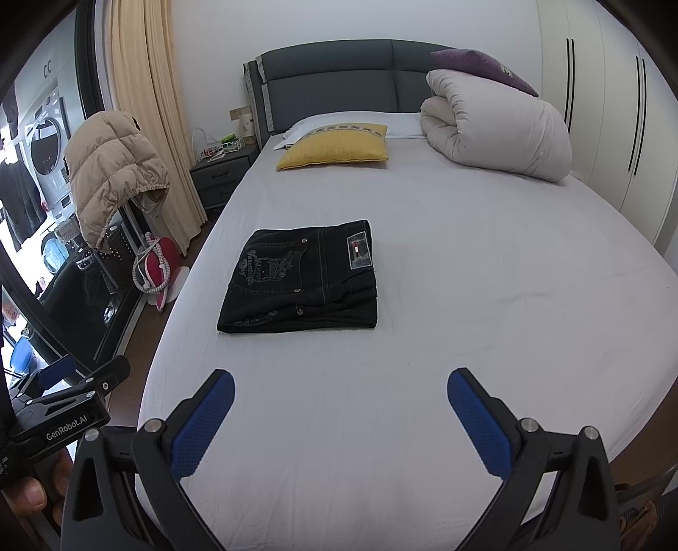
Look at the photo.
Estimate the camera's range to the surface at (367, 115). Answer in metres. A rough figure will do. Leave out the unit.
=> 1.40
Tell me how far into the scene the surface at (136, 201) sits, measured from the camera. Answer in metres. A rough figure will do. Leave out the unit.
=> 1.02
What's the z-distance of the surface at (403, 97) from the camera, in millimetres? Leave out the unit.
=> 1494
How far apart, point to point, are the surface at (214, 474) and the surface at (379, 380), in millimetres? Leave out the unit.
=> 241
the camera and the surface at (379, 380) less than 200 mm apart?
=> No
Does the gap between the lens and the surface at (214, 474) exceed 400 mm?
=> No
